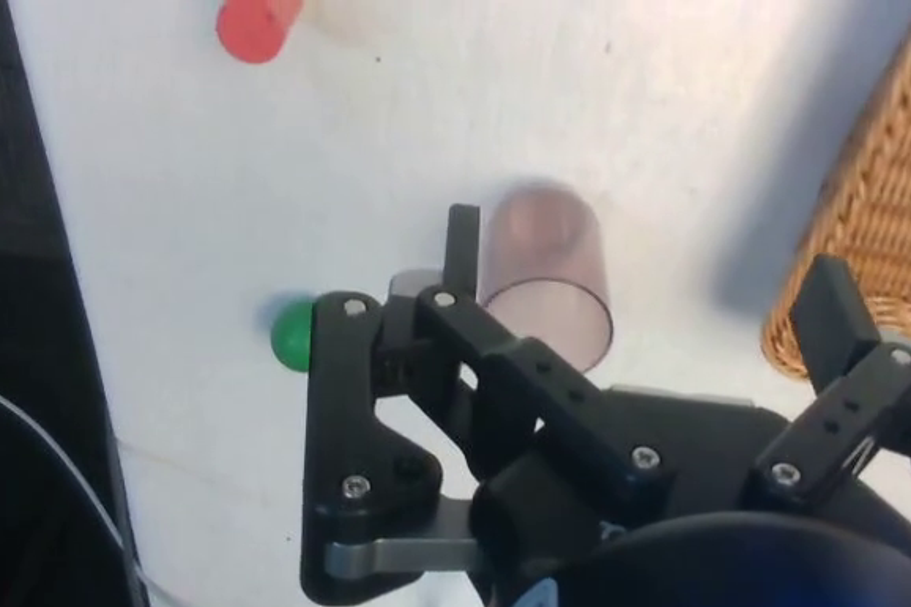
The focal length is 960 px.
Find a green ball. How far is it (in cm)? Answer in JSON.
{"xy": [293, 323], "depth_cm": 56.7}
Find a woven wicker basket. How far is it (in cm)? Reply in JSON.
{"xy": [910, 212], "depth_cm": 51.5}
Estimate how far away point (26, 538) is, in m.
1.161
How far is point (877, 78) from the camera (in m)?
0.480
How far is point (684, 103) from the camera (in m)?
0.492
